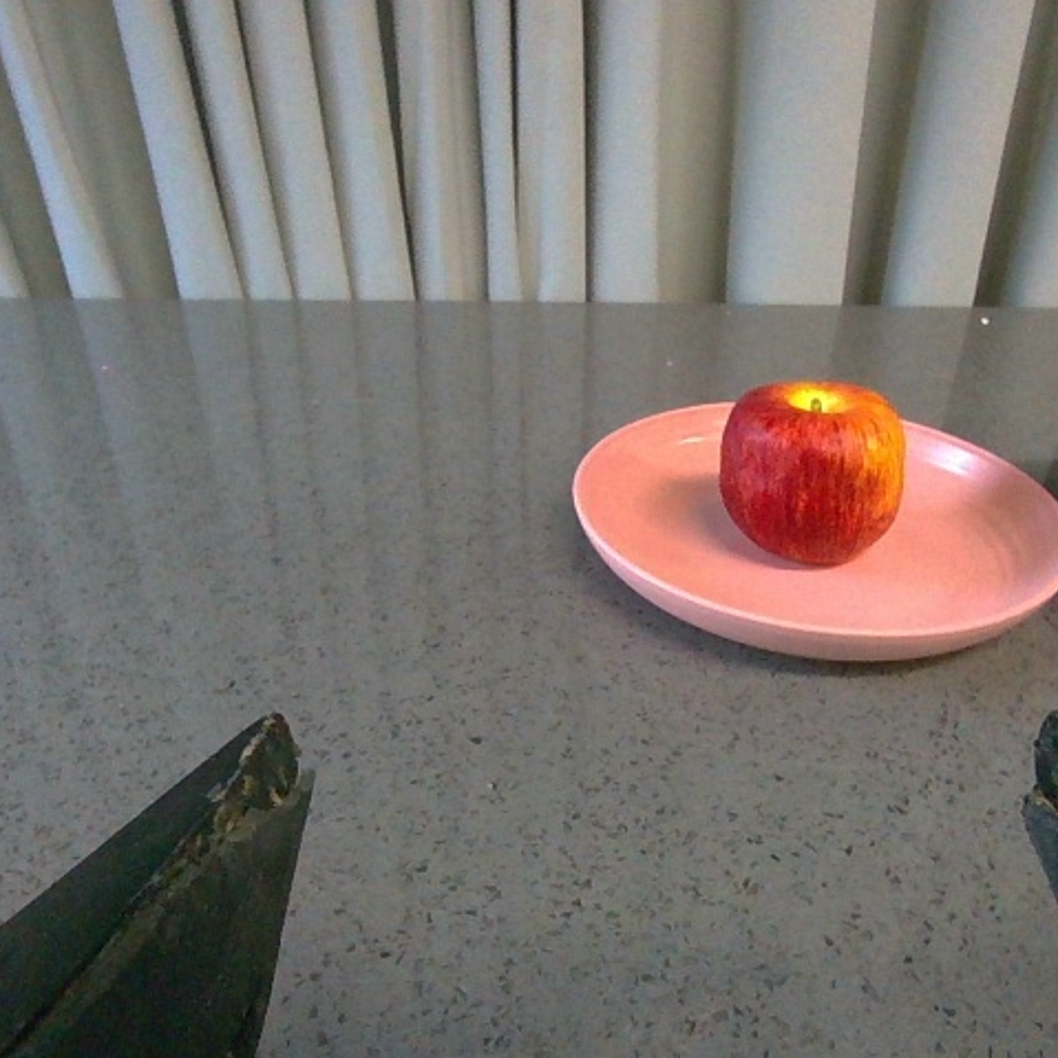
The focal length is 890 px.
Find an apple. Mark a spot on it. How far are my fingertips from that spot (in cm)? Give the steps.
Where the fingertips would meet: at (648, 726), depth ≈ 10.2 cm
Apple: at (809, 449), depth ≈ 31.5 cm
Ahead = object depth - fingertip depth = 31.5 - 10.2 = 21.3 cm
Right of the fingertips ≈ 7.6 cm
Down from the fingertips ≈ -5.4 cm
Distance = sqrt(ahead^2 + right^2 + down^2) = sqrt(21.3^2 + 7.6^2 + (-5.4)^2) = 23.3 cm
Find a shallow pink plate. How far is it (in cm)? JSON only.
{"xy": [977, 551], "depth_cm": 35.4}
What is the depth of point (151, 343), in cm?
61.5
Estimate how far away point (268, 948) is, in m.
0.093
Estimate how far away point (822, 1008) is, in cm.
19.5
